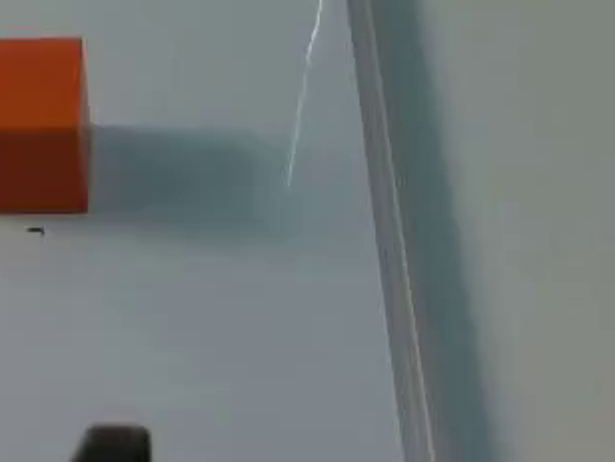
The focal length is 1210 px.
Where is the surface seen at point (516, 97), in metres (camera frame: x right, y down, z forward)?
(0.090, -0.058, 0.538)

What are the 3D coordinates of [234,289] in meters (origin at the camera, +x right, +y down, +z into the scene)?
(-0.027, 0.022, 0.460)

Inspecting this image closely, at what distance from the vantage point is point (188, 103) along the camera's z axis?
51.9 centimetres

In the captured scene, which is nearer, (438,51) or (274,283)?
(274,283)

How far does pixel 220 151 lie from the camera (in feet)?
1.649

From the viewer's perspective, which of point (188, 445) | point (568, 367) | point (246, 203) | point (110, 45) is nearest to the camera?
point (188, 445)

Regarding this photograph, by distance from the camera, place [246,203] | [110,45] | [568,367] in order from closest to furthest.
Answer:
1. [568,367]
2. [246,203]
3. [110,45]

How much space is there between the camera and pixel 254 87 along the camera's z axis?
20.75 inches

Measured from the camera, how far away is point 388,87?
53.4cm

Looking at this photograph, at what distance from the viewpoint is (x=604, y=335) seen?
462mm

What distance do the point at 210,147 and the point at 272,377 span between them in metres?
0.113

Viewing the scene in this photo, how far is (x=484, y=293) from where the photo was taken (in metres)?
0.472

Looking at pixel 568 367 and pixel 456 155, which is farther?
pixel 456 155

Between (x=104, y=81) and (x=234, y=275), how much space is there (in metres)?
0.119

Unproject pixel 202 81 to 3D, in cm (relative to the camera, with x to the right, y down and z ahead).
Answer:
(-4.6, -6.6, 52.7)

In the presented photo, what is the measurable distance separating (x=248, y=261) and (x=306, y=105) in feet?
0.287

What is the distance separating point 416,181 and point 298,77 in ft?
0.240

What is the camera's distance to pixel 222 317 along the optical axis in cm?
45.2

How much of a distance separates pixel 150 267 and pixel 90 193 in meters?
0.045

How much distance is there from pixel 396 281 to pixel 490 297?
3.6 cm

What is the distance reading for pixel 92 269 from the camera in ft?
1.515

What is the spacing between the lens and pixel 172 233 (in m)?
0.475
